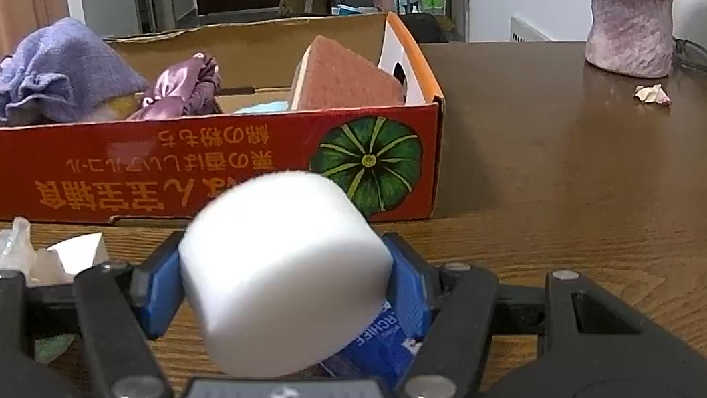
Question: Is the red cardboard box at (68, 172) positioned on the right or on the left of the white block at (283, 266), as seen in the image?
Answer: Left.

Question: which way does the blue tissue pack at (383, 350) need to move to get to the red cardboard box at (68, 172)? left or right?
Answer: Left.

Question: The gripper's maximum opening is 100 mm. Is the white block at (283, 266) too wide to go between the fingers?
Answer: No.

